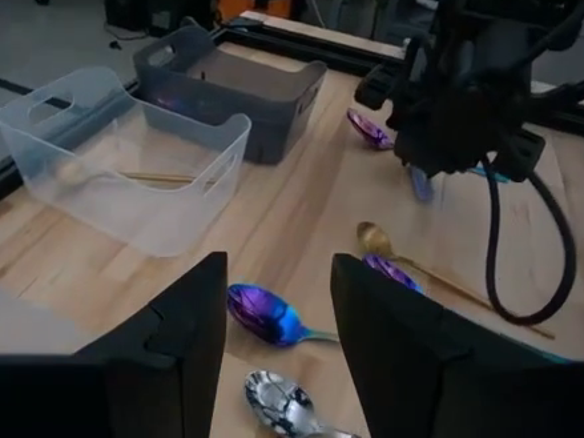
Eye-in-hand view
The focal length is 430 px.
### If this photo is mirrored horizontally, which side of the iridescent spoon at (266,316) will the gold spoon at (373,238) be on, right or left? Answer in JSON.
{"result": "left"}

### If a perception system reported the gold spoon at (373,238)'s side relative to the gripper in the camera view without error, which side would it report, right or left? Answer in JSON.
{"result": "right"}

